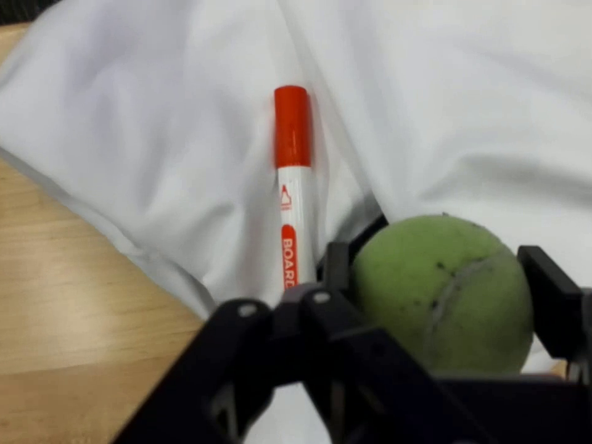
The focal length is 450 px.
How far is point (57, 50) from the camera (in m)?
0.191
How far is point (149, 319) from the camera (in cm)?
23.6
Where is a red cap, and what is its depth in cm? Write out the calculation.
Pixel: (292, 127)
Edge pixels: (292, 85), (293, 165)
Apparent size = sqrt((293 - 292)^2 + (165 - 85)^2) = 80 px
True size ≈ 3.7 cm
Distance from the camera = focal length * true size / apparent size = 450 * 3.7 / 80 = 20.8 cm
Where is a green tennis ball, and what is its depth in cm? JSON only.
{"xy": [446, 303], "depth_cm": 13.0}
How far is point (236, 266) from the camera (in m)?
0.204
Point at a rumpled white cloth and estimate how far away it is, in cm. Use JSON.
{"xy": [546, 124], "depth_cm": 20.0}
